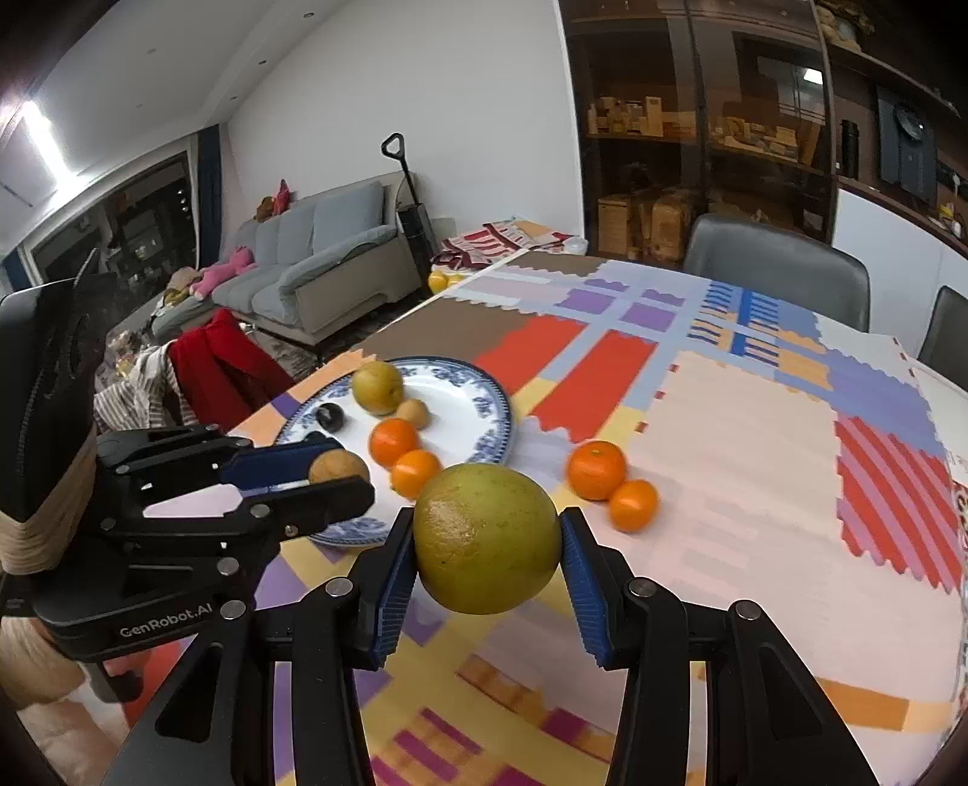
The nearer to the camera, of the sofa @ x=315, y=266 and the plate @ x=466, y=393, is the plate.
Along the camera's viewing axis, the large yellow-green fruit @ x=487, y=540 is 9.4 cm out.
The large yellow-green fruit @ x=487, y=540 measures 4.2 cm across.
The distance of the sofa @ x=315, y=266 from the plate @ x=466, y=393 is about 164.3 cm.
